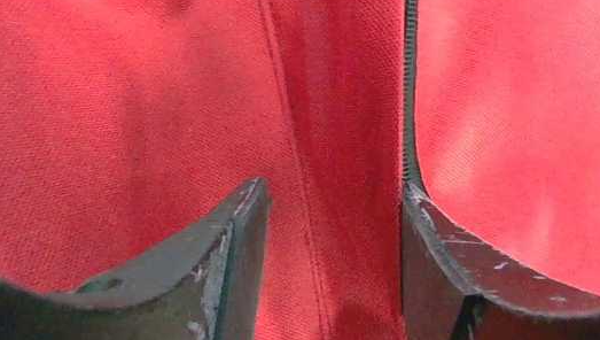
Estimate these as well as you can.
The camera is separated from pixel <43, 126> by 0.130 m.
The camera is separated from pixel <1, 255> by 0.123 m.
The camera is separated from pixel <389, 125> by 0.139 m.
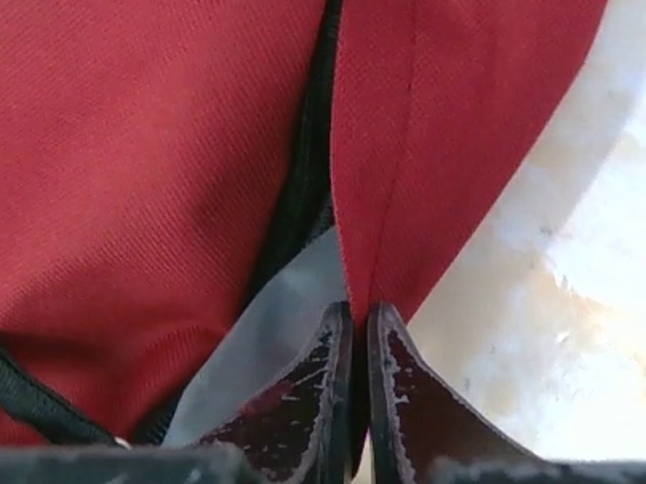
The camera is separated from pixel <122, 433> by 0.172 m.
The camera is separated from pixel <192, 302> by 0.163 m.
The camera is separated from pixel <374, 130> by 0.158 m.
